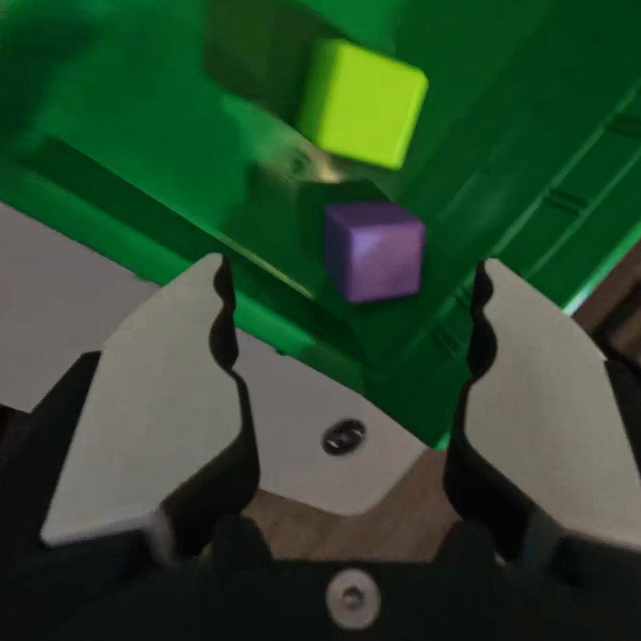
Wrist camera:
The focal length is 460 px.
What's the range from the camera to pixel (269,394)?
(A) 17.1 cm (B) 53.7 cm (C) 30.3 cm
(C) 30.3 cm
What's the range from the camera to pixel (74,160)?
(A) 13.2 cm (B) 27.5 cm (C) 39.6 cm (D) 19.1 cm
(D) 19.1 cm
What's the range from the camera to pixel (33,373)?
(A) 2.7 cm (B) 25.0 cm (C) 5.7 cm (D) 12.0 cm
(B) 25.0 cm
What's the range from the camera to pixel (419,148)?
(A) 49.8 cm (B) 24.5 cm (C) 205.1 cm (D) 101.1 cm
(B) 24.5 cm
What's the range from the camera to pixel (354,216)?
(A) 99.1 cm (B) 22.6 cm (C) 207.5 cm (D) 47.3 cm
(B) 22.6 cm
